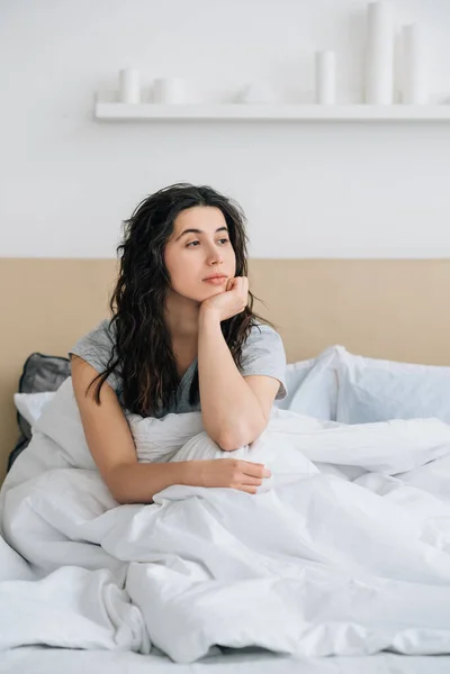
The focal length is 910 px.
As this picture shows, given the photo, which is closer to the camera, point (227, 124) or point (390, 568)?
point (390, 568)

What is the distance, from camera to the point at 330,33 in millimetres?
2885

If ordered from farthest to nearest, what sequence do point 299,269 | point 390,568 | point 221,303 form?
point 299,269
point 221,303
point 390,568

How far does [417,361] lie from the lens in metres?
2.83

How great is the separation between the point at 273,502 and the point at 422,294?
4.54 ft

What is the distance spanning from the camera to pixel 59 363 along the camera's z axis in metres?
2.64

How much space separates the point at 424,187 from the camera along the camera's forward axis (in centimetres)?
291

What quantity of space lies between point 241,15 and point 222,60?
0.15 metres

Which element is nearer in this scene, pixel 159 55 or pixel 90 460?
pixel 90 460

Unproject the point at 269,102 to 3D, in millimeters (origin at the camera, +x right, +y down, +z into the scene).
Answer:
(137, -723, 2816)

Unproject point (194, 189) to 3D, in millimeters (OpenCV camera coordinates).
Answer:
(-70, -332, 2055)

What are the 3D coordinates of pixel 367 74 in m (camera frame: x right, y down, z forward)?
(0.44, -0.81, 2.83)

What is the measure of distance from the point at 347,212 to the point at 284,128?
0.33 m

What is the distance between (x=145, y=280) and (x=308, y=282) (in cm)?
91

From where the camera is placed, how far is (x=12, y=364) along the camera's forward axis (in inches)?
110

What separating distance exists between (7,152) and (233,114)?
723 mm

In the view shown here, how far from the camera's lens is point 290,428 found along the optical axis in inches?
80.2

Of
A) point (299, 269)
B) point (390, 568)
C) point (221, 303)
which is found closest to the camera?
point (390, 568)

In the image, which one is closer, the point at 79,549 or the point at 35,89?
the point at 79,549

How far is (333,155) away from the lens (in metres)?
2.90

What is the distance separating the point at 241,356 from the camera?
6.70 feet

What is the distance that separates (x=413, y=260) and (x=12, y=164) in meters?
1.29

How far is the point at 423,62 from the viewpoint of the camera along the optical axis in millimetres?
2824
